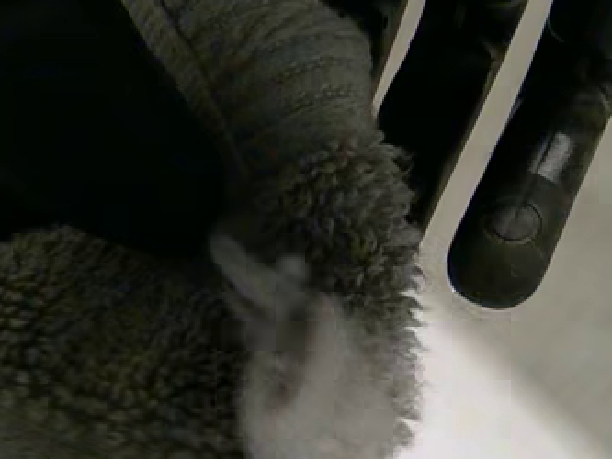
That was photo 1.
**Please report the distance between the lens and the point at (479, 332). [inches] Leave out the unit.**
27.1

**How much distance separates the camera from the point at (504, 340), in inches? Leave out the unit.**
26.9

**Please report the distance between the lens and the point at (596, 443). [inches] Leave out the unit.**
26.3

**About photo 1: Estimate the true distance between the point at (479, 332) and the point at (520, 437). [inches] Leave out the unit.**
5.1

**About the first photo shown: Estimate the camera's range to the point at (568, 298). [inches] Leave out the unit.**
26.1

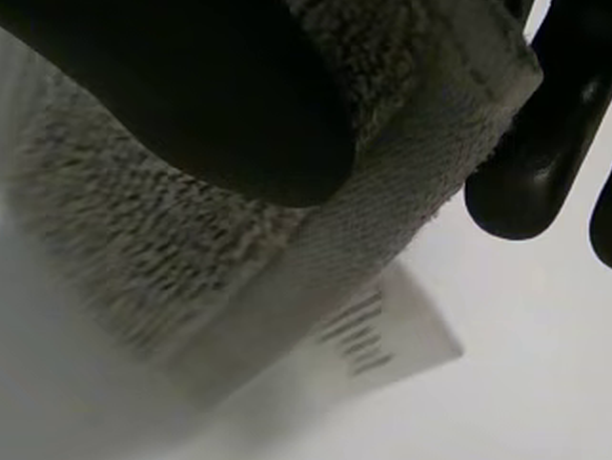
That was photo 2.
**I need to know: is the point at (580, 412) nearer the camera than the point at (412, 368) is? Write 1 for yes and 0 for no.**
0

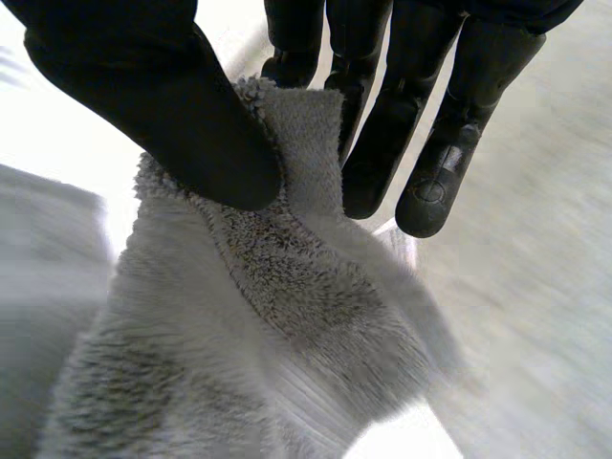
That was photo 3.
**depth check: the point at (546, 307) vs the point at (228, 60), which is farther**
point at (228, 60)

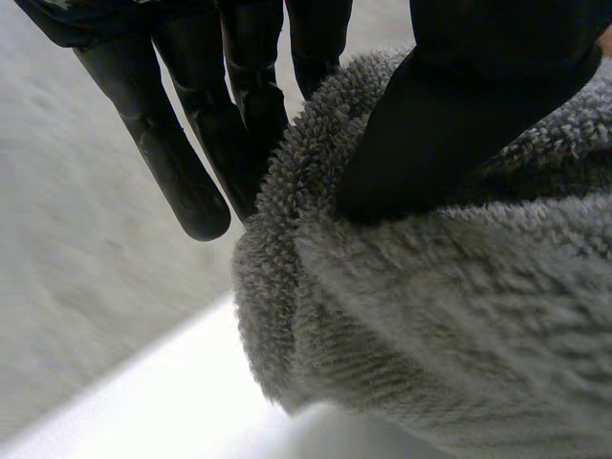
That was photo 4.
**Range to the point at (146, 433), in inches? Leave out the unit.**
12.9

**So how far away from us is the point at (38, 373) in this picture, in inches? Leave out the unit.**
17.4

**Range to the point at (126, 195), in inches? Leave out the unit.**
21.0

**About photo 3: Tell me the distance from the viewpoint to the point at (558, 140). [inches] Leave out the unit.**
20.5

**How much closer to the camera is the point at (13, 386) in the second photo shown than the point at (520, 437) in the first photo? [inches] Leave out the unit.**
14.4

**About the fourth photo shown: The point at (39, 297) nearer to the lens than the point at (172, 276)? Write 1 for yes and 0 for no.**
1

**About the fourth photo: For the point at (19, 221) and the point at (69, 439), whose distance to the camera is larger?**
point at (19, 221)

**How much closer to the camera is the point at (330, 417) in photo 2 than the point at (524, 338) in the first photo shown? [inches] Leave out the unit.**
16.0

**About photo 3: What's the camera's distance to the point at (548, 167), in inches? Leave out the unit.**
20.6

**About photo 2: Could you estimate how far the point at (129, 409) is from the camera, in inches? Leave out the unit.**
9.1

